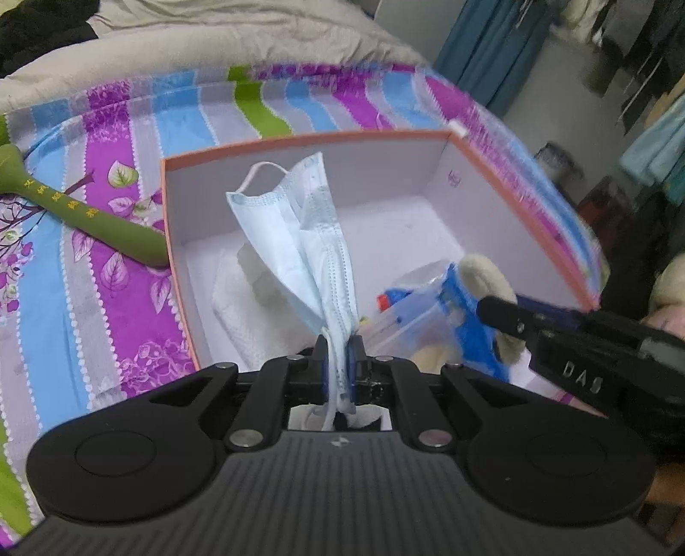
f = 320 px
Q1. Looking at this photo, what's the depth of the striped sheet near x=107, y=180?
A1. 12.7 in

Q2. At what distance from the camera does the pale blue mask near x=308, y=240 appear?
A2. 7.5 in

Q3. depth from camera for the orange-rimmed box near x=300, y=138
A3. 11.0 in

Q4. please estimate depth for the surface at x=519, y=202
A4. 12.2 in

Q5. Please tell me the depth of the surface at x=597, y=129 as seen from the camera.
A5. 54.4 in

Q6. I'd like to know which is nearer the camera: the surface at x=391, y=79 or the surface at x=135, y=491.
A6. the surface at x=135, y=491

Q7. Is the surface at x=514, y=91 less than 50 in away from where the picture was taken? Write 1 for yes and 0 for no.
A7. 0

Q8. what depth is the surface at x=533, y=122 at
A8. 69.4 in

